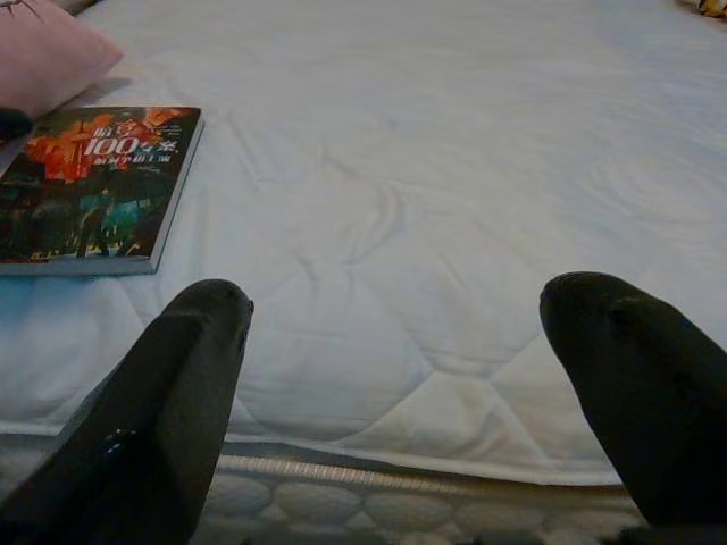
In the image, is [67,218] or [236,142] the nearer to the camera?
[67,218]

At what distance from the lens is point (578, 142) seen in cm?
45.6

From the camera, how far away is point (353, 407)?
29.5 cm

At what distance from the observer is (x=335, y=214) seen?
0.363 metres

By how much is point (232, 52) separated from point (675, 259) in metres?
0.523

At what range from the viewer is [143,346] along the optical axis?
0.070m

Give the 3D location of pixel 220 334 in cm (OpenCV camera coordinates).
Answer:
(-2.5, 1.2, 8.4)

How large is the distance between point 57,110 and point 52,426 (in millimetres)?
293

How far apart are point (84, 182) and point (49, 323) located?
0.393ft

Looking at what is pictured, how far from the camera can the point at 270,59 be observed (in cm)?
56.2

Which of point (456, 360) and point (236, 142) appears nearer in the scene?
point (456, 360)

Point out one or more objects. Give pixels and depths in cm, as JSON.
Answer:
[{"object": "book", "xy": [97, 183], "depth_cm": 36.0}]

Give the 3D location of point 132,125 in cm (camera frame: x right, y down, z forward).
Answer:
(-20.7, -12.9, 41.6)

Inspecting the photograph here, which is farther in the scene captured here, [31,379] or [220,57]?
[220,57]

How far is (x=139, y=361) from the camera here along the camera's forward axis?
0.067 meters

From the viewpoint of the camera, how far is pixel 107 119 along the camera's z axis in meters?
0.422

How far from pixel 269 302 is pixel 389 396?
100mm

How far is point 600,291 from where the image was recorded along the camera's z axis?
0.275 ft
